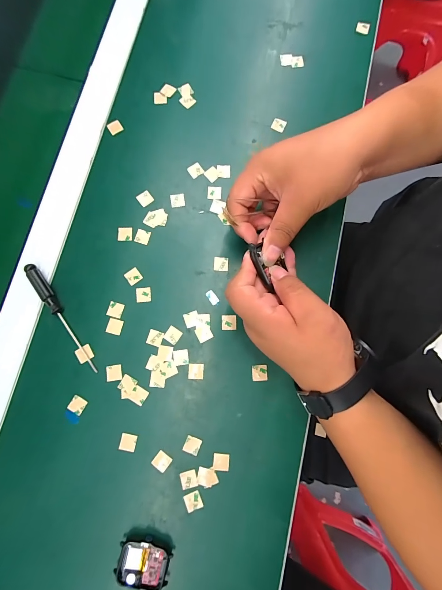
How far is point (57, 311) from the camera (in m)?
0.282
